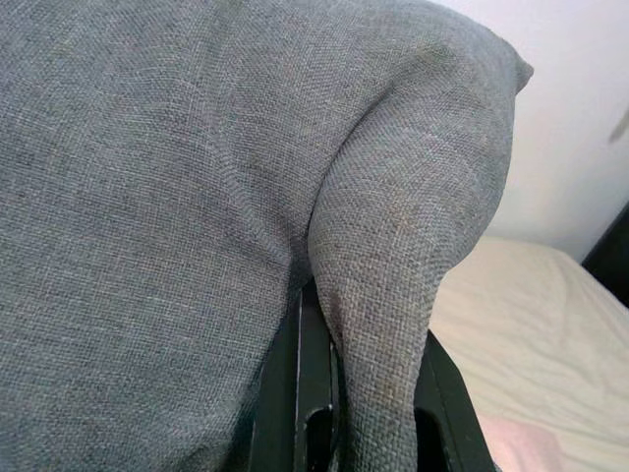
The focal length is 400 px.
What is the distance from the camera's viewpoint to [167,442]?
0.077m

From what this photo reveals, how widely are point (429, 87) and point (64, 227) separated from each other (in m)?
0.091

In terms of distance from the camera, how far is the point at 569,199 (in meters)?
0.897

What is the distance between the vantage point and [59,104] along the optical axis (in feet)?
0.276

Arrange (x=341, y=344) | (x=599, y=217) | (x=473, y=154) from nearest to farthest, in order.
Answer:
(x=341, y=344) < (x=473, y=154) < (x=599, y=217)

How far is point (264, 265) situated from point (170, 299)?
22mm

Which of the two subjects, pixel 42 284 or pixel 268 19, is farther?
pixel 268 19

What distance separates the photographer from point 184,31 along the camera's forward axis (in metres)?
0.095

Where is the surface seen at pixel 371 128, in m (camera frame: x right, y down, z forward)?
(0.014, -0.025, 0.098)

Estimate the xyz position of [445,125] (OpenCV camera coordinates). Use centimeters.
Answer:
(3.2, -2.6, 9.8)

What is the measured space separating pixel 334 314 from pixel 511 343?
73.3cm

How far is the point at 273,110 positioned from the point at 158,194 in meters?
0.034

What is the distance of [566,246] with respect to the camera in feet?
3.183

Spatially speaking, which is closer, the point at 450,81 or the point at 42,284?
the point at 42,284

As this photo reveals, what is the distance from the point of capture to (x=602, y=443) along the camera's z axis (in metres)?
0.563

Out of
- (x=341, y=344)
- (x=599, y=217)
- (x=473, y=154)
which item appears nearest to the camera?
(x=341, y=344)

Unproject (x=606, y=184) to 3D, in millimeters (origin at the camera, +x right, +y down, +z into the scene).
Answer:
(644, -103, 883)

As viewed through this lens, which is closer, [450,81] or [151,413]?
[151,413]

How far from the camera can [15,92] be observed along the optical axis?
0.274 ft

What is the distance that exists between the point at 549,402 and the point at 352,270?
0.682m

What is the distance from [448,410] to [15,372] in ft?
0.243

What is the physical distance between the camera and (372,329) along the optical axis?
6.7 centimetres

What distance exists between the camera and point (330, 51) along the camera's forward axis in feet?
0.341
